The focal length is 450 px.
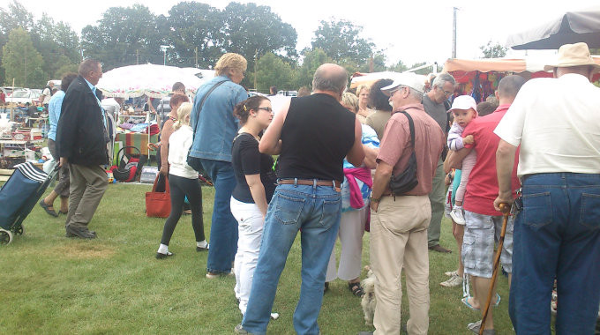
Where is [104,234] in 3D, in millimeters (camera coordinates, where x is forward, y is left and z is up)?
(5914, 2585, -893)

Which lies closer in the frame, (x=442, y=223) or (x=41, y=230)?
(x=41, y=230)

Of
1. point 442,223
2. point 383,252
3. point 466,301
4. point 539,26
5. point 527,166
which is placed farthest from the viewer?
point 442,223

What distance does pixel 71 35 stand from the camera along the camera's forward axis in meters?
75.1

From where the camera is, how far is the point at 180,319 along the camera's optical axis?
3.65 metres

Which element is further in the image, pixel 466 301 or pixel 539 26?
pixel 539 26

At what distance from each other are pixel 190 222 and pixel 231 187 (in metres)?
2.69

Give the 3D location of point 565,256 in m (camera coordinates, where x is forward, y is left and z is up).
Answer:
(2.70, -1.60, -0.54)

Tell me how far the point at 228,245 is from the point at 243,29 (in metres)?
75.1

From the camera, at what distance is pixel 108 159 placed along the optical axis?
5.84m

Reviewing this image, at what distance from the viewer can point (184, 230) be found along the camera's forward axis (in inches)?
245

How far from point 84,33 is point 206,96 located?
8306 centimetres

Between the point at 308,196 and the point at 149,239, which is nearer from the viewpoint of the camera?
the point at 308,196

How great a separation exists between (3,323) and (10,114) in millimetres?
24081

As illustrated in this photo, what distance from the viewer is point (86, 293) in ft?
13.5

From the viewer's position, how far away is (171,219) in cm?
496

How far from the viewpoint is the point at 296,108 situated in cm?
289

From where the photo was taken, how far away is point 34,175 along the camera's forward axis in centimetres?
542

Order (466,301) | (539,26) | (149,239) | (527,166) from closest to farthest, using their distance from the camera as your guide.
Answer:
(527,166), (466,301), (539,26), (149,239)

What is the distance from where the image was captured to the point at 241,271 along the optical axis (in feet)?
11.6

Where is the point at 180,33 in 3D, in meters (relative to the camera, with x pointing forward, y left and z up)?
(74.56, 19.93, 22.43)

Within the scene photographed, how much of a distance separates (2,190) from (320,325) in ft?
13.6

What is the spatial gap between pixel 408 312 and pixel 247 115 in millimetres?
2224
